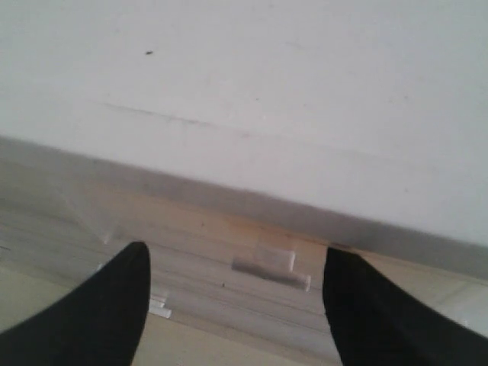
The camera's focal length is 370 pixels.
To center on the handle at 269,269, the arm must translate right.
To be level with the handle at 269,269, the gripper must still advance 17 millimetres.
